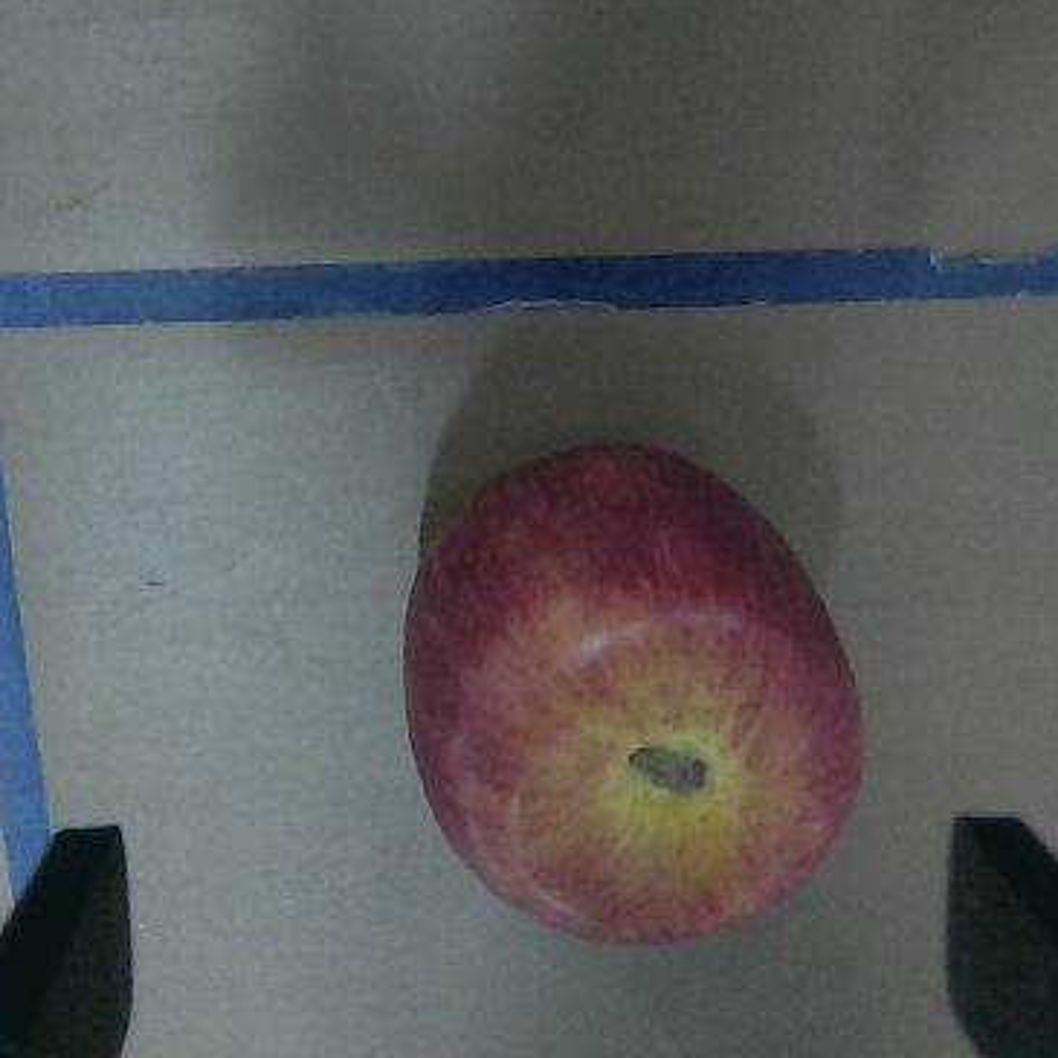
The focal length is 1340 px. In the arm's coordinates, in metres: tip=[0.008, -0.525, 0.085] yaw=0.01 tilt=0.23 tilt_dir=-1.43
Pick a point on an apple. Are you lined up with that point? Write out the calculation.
Apple: pixel (633, 711)
Going straight down, the gripper lands at: (499, 651)
Offset right in the picture ≈ 0.019 m
Offset up in the picture ≈ -0.008 m
Picture right, in the arm's axes = (cos(yaw), sin(yaw)) = (cos(0.01), sin(0.01)) = (1.000, 0.010)
Picture up, in the arm's axes = (-sin(yaw), cos(yaw)) = (-0.010, 1.000)
Move = offset right · picture right + offset up · picture up = 0.019 · (1.000, 0.010) + (-0.008) · (-0.010, 1.000) = (0.019, -0.008) m
Goal = tip + move = (0.008, -0.525) + (0.019, -0.008) = (0.027, -0.533) m
Distance to move = √(0.019² + (-0.008)²) = 0.021 m
Lined up (within 0.02 m)? 0.021 ≥ 0.02, so no
